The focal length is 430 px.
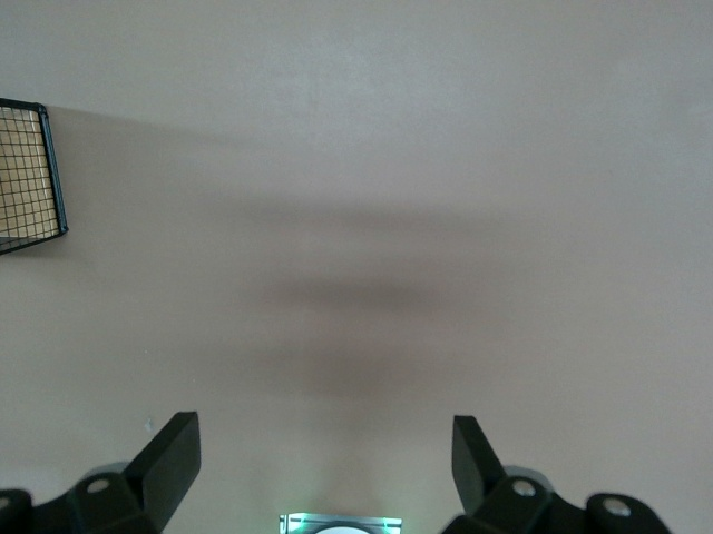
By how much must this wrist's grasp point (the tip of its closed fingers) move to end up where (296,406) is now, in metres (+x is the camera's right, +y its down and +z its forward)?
(-0.080, 0.142, 0.464)

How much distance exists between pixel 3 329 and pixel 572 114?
31.41 inches

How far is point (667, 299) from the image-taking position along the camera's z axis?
1.911ft

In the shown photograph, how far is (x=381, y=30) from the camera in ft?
1.597

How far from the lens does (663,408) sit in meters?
0.632

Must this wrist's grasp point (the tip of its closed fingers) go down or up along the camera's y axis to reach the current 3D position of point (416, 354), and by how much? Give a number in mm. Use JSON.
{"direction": "down", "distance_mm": 60}

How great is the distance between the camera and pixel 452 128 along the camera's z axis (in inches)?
20.39

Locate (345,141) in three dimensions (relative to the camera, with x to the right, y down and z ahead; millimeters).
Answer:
(-16, -154, 521)

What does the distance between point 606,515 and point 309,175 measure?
48.5cm

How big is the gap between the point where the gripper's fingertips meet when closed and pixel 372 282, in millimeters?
412

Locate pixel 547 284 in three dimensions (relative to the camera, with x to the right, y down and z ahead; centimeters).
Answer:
(25.2, 2.1, 57.5)

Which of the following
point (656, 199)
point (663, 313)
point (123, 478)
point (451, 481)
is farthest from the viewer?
point (451, 481)

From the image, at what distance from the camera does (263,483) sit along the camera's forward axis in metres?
0.669

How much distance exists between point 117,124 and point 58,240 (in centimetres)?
17.6

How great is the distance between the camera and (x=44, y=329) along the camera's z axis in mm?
591

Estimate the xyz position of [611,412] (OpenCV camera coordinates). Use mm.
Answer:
(373, 213, 633)

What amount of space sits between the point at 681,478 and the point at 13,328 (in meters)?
1.014

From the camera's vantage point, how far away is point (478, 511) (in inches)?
3.77

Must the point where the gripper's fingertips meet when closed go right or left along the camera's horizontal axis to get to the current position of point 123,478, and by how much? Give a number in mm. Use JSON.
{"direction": "left", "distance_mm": 50}

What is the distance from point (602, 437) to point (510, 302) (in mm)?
274

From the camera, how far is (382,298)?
580 millimetres

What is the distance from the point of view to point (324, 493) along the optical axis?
67.4 cm

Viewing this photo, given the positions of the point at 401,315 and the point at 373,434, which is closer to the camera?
the point at 401,315

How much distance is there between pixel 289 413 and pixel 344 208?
0.313m

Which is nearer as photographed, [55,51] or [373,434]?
[55,51]

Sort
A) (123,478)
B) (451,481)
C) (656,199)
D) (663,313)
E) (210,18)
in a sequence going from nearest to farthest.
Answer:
(123,478), (210,18), (656,199), (663,313), (451,481)

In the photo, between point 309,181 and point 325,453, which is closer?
point 309,181
